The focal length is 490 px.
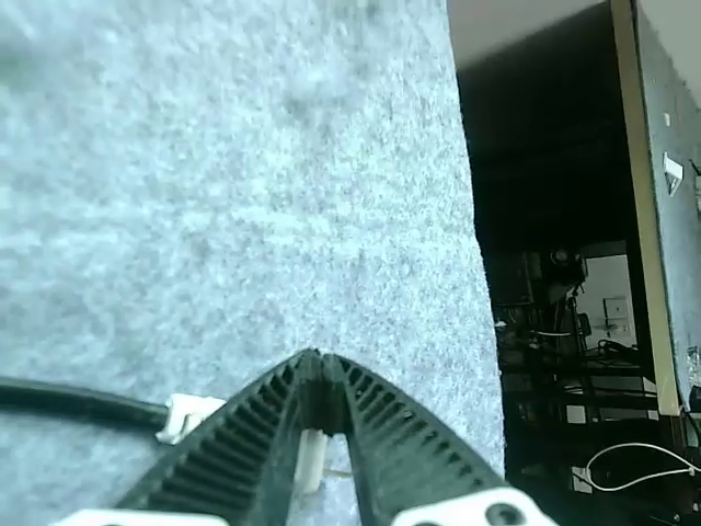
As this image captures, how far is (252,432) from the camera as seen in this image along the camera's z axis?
0.313 feet

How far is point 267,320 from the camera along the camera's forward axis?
16.8 cm

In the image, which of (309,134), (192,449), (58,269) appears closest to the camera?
(192,449)

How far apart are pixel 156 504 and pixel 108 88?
0.11 meters

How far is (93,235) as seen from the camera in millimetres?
129

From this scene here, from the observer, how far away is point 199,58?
0.16 metres

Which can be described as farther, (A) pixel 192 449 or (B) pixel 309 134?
(B) pixel 309 134

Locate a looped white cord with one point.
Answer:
(641,466)

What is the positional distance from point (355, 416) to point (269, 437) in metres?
0.02

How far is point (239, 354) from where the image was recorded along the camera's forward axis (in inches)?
6.23

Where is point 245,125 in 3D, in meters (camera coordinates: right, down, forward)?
(-0.041, -0.047, 0.169)

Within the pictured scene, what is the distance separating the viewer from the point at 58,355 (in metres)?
0.12

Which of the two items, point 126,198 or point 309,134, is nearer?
point 126,198

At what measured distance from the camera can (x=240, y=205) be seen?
0.16 metres

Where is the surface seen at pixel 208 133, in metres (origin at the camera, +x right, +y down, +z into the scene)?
(-0.050, -0.041, 0.157)

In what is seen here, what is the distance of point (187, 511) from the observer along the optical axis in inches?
3.03

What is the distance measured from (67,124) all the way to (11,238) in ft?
0.11

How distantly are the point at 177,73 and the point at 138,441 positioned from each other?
0.11 metres
